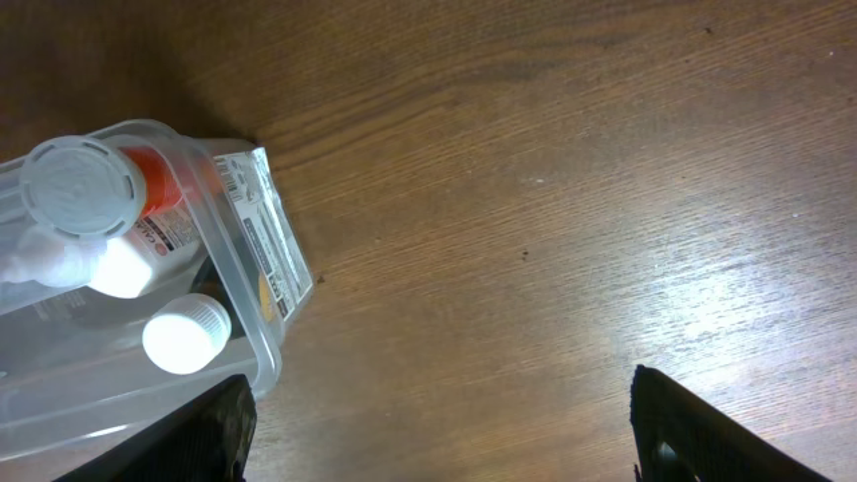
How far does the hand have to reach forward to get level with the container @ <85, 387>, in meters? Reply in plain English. The approach depth from the fingertips to the container @ <85, 387> is about 0.146 m.
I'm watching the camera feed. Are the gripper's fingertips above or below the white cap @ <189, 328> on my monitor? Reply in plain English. In the picture, the gripper's fingertips are below the white cap @ <189, 328>.
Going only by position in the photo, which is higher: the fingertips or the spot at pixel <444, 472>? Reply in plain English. The fingertips are higher in the photo.
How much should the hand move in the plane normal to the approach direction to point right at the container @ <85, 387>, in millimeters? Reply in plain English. To center the container @ <85, 387> on the tool axis, the gripper moves 227 mm to the left and 138 mm down.
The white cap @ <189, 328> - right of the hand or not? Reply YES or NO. NO.
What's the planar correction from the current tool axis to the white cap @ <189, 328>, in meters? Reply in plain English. To line the gripper up with the white cap @ <189, 328> in its own frame, it should move 0.097 m to the left and 0.036 m down.
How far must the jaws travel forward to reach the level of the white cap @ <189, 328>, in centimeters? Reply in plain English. The forward distance from the fingertips along the approach axis to the white cap @ <189, 328> is 7.4 cm.
